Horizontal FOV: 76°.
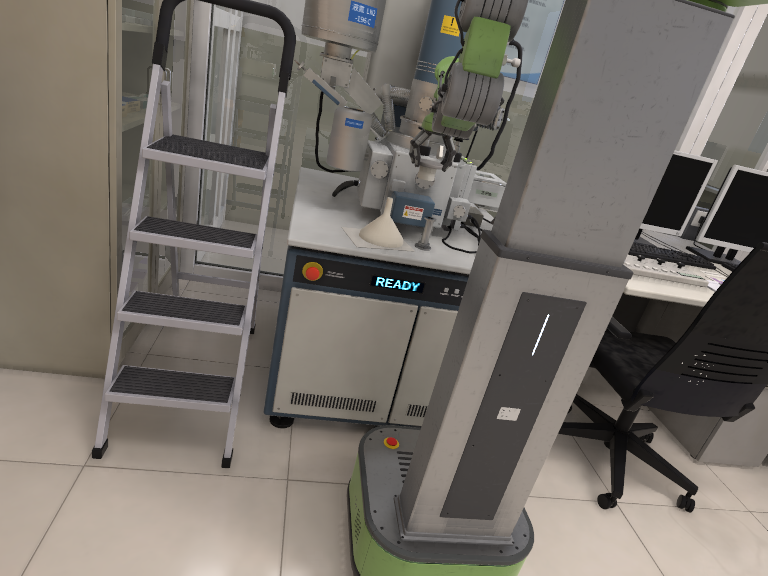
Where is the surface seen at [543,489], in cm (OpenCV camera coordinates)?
(58.4, 73.7, 179.8)

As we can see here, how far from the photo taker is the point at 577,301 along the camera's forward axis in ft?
3.118

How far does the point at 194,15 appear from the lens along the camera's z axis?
213.7cm

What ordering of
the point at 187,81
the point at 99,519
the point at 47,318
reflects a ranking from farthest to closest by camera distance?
the point at 187,81 → the point at 47,318 → the point at 99,519

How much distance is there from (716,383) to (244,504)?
1526mm

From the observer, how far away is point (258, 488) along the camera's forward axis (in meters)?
1.529

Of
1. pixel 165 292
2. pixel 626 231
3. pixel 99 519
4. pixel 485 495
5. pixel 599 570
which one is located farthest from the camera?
pixel 165 292

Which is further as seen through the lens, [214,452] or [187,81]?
[187,81]

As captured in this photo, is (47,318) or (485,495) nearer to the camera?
(485,495)

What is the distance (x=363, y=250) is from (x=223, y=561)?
929mm

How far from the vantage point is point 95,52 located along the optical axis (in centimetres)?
136.9

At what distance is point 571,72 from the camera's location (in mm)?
782

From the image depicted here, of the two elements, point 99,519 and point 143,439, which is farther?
point 143,439

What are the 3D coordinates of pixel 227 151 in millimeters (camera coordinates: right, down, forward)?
(-519, -453, 1630)

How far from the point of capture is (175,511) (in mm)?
1396

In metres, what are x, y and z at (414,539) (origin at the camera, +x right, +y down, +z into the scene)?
(0.073, 0.604, 1.180)

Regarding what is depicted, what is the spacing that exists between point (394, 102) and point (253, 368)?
123.5cm

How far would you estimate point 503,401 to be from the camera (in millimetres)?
1037

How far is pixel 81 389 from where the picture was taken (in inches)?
68.72

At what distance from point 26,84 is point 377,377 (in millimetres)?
1357

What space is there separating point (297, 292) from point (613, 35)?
1.060 m

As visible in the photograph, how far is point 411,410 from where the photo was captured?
5.802 feet

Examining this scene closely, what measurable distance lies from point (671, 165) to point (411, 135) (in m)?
1.224
